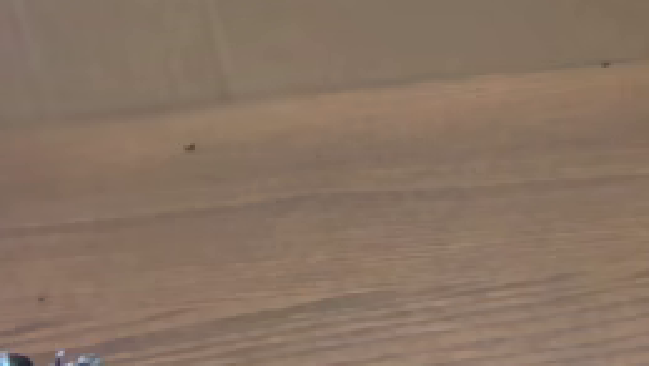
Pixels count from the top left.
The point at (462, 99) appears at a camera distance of 0.592 meters.
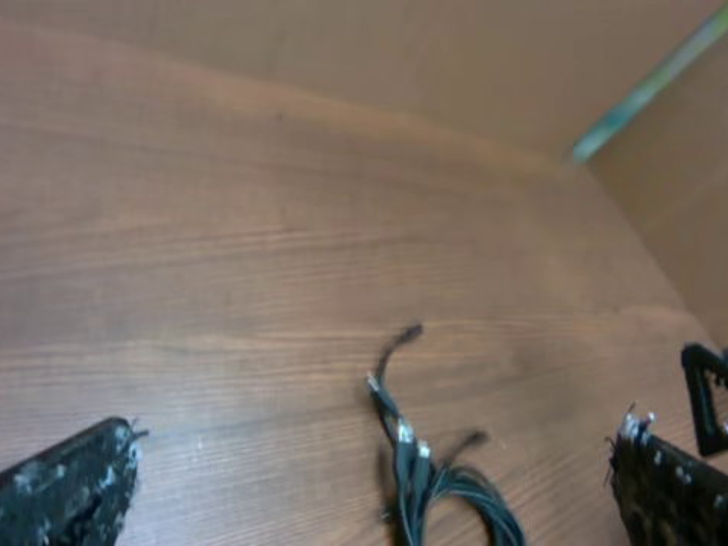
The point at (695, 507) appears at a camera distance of 0.070 meters.
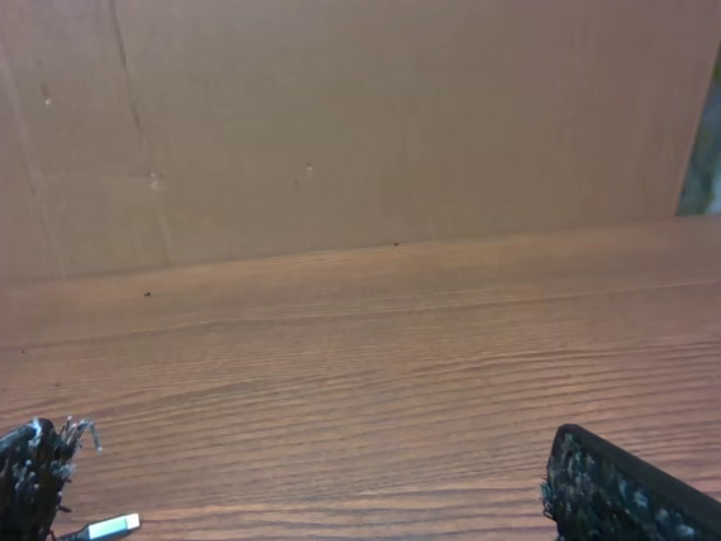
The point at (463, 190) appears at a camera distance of 0.628 meters.
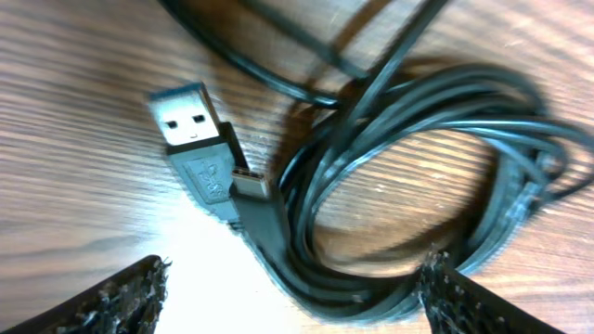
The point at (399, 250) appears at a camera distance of 0.151 meters.
